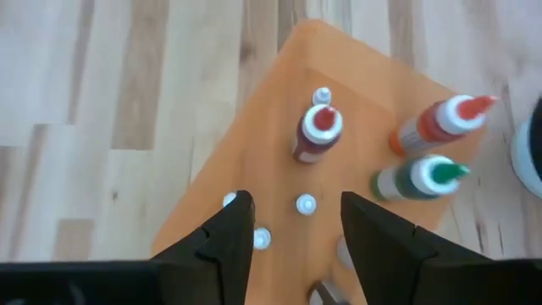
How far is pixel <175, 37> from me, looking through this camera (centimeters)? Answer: Approx. 31.2 cm.
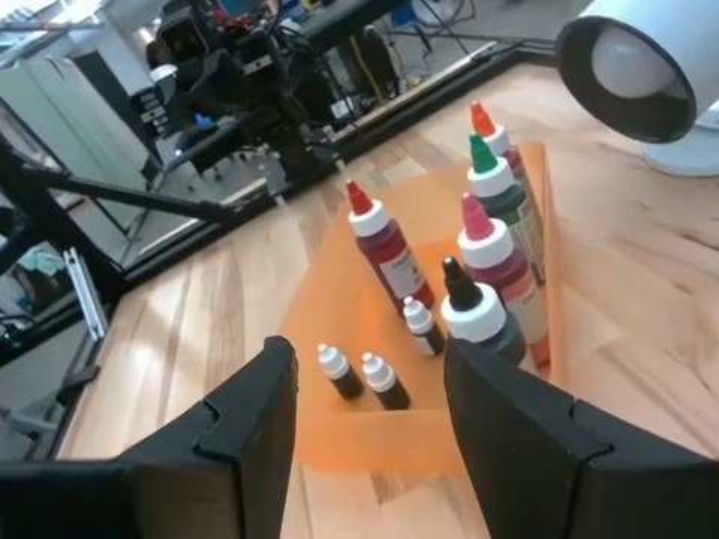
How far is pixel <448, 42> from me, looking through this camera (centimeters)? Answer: Approx. 435.3 cm.
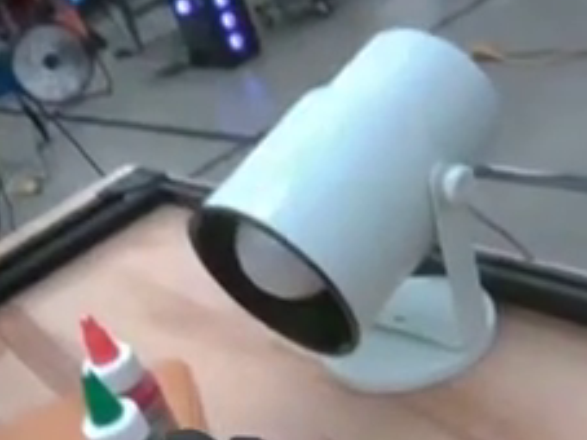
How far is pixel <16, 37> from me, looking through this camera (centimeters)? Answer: Approx. 472.0 cm.
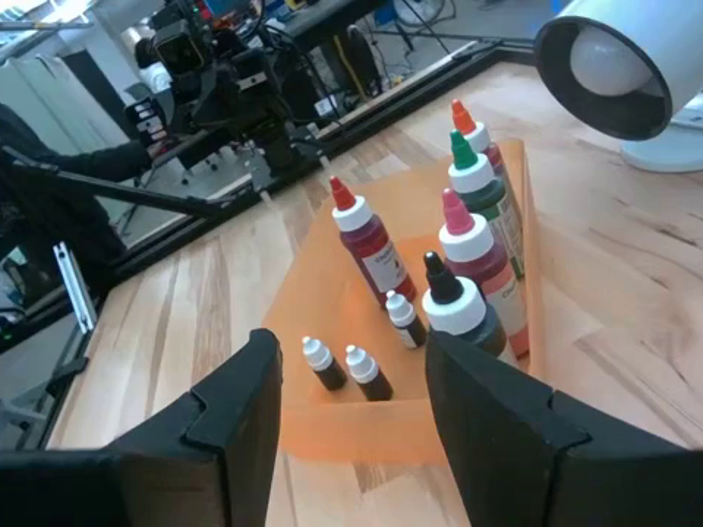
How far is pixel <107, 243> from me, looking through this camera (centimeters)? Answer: Approx. 77.9 cm.
